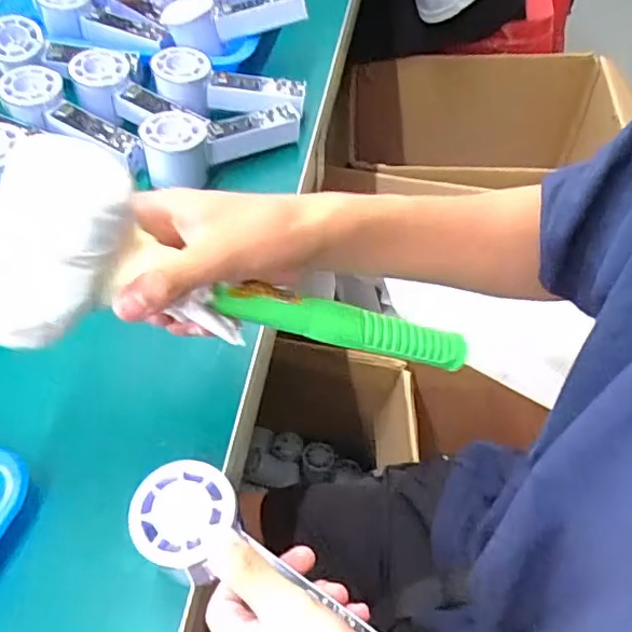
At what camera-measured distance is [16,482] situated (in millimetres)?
384

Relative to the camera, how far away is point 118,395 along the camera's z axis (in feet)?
1.444

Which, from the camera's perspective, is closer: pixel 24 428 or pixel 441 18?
pixel 24 428

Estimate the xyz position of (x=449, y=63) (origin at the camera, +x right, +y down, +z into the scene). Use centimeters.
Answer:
(28.5, -54.1, 130.2)

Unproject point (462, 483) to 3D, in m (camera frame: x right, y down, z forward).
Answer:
(0.134, 0.154, 0.559)

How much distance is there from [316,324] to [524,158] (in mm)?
1308

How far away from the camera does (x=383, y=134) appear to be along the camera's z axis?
1496 mm

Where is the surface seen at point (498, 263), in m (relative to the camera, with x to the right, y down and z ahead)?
(0.124, -0.035, 0.412)

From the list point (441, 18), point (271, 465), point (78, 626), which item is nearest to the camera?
point (78, 626)

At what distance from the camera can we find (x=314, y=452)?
3.543 ft

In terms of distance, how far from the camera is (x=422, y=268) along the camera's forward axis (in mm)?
400

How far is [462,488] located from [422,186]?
0.632 m

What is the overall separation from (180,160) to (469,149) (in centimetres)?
117.3

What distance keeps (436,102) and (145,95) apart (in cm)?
97.4

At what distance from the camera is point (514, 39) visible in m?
1.388

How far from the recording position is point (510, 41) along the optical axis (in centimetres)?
137.7

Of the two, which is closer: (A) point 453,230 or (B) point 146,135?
(A) point 453,230

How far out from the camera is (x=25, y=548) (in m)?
0.374

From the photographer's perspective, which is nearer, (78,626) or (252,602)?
(252,602)

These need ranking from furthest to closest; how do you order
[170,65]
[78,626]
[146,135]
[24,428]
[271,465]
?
[271,465]
[170,65]
[146,135]
[24,428]
[78,626]

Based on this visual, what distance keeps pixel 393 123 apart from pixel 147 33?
904 mm

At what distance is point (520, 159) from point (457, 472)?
1.176 metres

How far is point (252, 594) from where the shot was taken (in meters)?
0.300
